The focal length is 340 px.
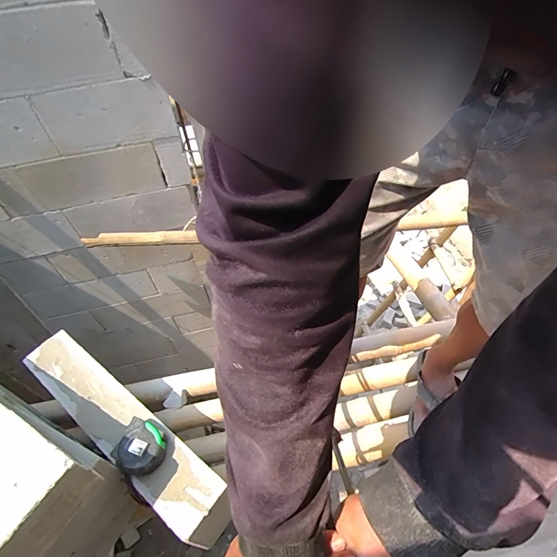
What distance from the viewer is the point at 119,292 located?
71.90 inches

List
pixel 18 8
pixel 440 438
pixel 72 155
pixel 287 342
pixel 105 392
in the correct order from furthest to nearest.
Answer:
pixel 72 155
pixel 18 8
pixel 105 392
pixel 440 438
pixel 287 342

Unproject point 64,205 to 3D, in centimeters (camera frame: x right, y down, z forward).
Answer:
(-88.5, -30.0, 142.1)

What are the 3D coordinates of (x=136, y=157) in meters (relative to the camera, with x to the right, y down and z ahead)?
(-0.527, -0.447, 1.270)

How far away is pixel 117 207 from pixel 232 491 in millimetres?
1401

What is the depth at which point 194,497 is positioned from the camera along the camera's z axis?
1.893 ft

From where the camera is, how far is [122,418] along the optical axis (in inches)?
26.59

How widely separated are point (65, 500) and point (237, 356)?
0.44 m

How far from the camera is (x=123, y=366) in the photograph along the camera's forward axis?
222.4cm

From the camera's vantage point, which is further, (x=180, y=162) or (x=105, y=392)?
(x=180, y=162)

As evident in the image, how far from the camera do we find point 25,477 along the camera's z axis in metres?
0.44

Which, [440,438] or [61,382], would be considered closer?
[440,438]

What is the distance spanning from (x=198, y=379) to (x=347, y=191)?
34.09 inches

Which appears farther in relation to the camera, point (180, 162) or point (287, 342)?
point (180, 162)

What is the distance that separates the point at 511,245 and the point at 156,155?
1.19 m

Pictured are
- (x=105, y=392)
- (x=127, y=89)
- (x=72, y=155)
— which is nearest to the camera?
(x=105, y=392)

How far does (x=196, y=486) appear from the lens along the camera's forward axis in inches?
23.25

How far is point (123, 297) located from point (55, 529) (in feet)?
4.99

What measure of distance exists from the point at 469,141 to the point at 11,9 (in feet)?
3.86

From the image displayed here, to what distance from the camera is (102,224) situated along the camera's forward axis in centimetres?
147.0

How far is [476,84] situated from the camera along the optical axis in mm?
375

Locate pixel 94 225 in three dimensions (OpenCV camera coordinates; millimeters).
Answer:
(-789, -228, 1473)

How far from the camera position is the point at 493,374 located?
0.699ft
